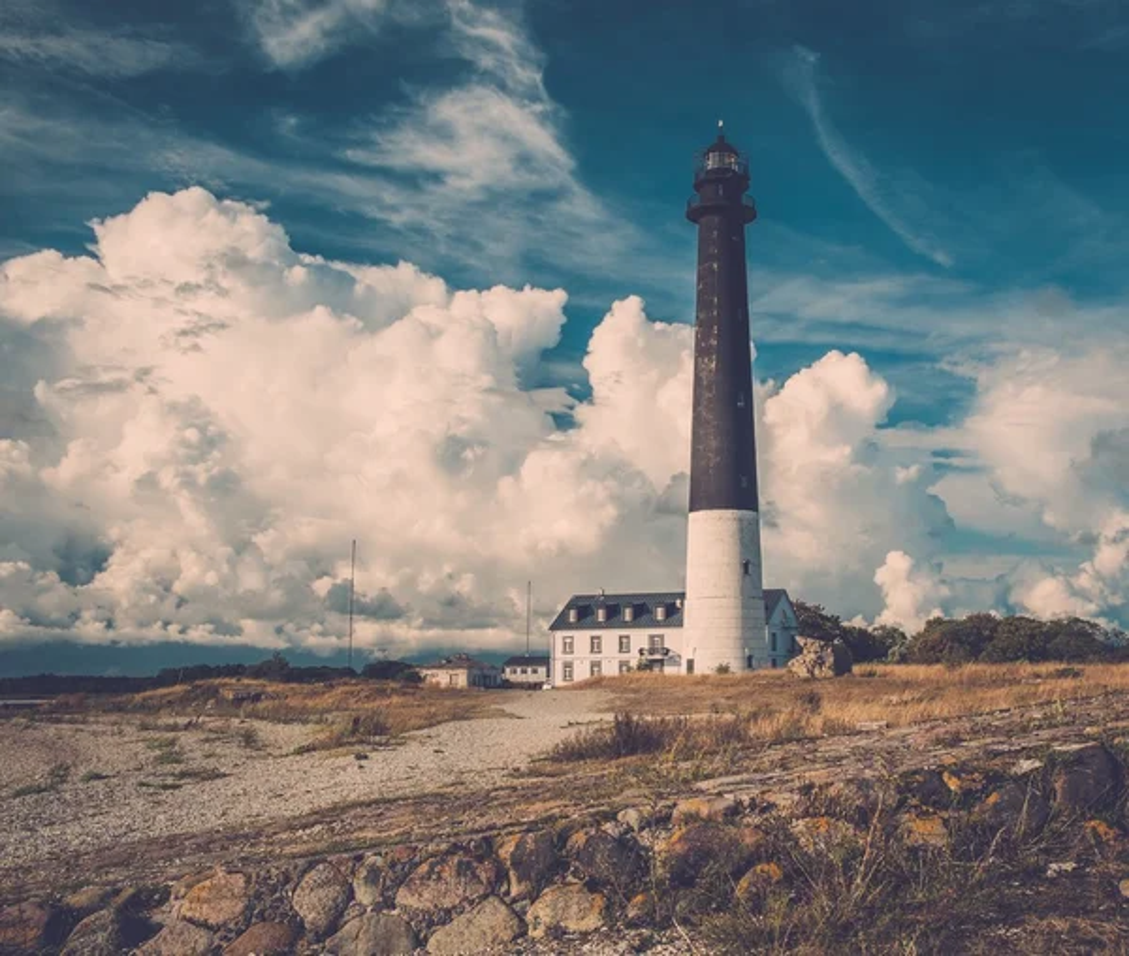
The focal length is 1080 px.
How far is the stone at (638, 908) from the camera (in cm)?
925.8
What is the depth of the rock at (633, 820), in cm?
1021.1
